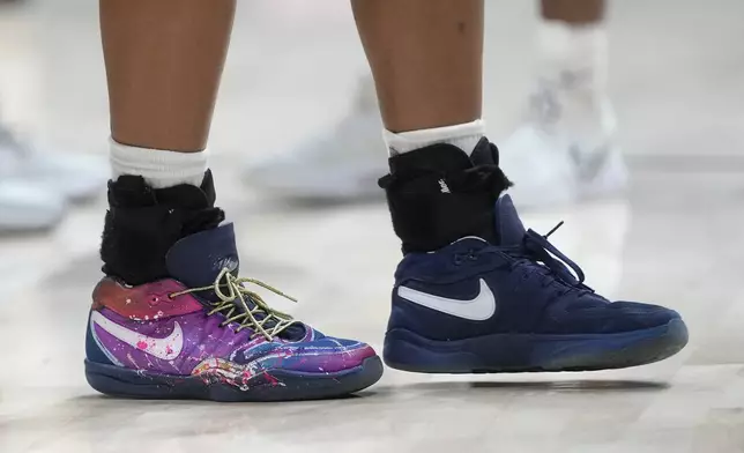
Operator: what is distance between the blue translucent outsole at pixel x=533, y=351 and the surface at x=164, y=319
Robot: 0.36 m
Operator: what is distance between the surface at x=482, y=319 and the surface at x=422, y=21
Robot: 0.30 m
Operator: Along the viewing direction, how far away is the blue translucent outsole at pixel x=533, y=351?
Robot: 1.76 m
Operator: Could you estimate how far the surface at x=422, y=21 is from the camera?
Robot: 1.78 m
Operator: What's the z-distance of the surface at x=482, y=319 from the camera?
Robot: 1.78 m
